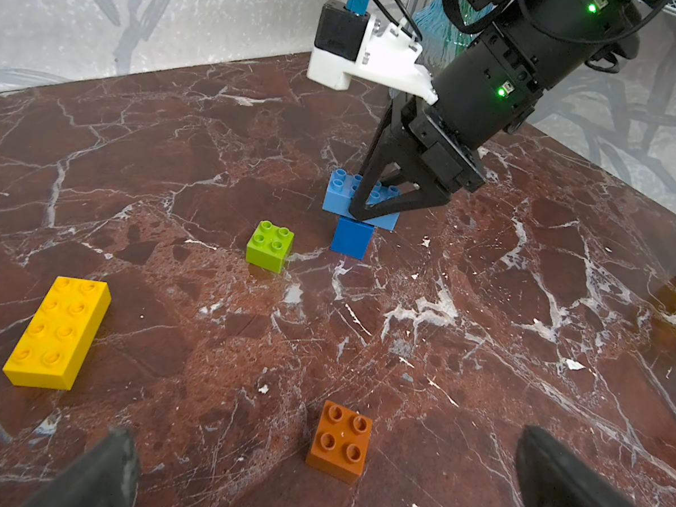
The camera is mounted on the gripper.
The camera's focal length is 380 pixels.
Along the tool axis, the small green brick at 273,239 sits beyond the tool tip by 22 cm.
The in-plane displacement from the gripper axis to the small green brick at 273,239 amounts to 4 cm left and 6 cm down.
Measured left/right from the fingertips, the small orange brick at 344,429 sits 1 cm right.
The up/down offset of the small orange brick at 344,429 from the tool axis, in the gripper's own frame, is 12 cm down.
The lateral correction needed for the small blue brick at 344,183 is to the right.
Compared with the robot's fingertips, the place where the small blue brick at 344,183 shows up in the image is higher.
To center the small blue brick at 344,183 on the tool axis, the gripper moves 2 cm right and 3 cm down.
